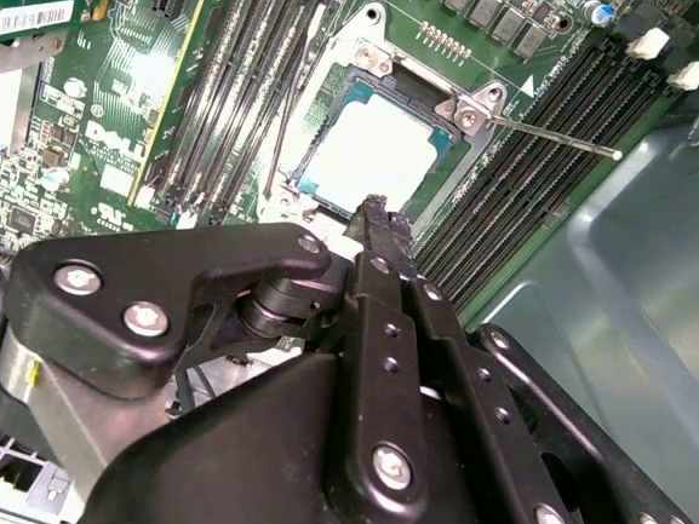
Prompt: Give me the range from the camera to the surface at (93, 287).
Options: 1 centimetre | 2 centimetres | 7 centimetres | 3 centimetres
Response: 7 centimetres

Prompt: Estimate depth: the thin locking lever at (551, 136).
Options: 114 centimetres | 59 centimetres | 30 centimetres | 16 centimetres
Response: 16 centimetres

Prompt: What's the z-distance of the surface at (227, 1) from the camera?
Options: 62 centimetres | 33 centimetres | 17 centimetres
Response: 17 centimetres

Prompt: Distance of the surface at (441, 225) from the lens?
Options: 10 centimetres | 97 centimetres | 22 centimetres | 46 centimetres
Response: 22 centimetres

